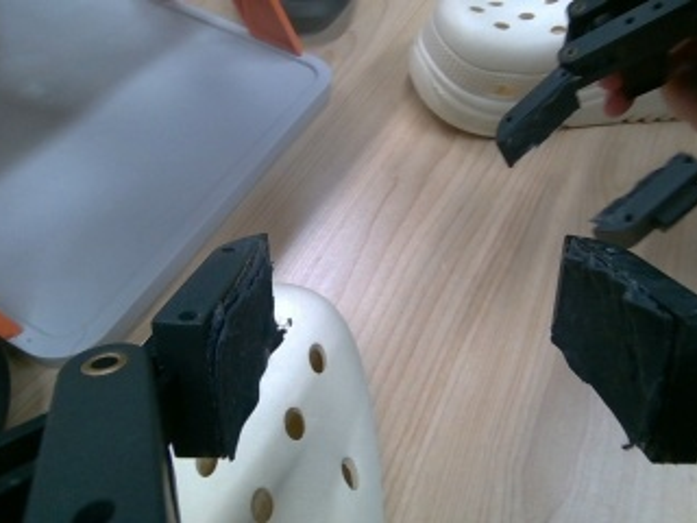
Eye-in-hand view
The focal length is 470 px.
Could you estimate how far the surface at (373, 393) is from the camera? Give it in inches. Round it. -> Close to 8 in.
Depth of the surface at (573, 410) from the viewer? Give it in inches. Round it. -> About 9 in.
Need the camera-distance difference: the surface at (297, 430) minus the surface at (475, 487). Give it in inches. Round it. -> -2 in, approximately.
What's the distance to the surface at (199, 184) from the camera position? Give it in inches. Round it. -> 10 in from the camera.
